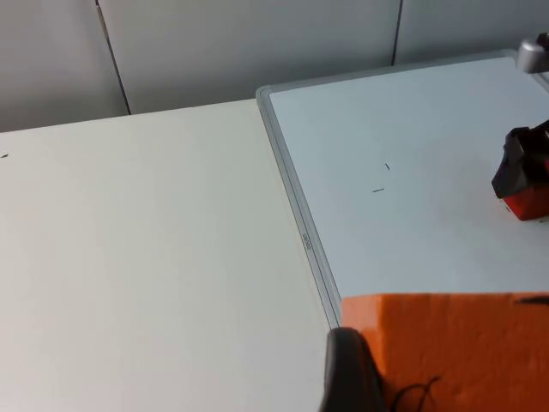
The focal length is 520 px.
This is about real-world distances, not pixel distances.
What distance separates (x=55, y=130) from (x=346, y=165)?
0.385 m

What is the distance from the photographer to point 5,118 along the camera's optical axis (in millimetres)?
747

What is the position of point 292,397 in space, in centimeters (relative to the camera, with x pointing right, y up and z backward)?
(1.3, -15.0, -43.5)

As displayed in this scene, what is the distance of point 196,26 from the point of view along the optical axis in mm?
700

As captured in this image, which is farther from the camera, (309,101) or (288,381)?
(309,101)

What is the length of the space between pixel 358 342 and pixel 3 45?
2.351 ft

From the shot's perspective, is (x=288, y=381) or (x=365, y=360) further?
(x=288, y=381)

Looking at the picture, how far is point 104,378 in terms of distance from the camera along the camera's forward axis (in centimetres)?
45.3

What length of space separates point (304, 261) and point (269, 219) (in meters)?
0.070

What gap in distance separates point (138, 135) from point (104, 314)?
27.4 cm

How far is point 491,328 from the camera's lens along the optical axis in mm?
104

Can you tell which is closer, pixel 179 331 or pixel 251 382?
pixel 251 382

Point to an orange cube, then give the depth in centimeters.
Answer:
(454,351), 10.4 centimeters

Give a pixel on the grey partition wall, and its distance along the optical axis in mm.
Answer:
[258,43], 732 mm

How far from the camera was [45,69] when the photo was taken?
2.323 ft

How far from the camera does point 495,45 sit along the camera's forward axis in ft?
2.630

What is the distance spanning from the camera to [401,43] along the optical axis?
2.523ft

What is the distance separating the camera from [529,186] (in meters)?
0.491

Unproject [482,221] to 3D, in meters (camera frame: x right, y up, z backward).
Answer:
(0.214, -0.005, -0.553)

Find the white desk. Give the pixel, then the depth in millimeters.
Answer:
(154,258), 542 millimeters
